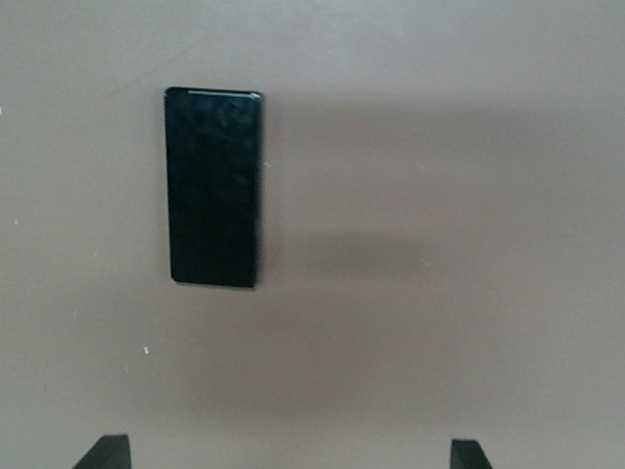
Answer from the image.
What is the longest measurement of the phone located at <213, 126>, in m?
0.158 meters
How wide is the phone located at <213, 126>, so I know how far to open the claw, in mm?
72 millimeters
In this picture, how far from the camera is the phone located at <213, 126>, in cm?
40.8 centimeters
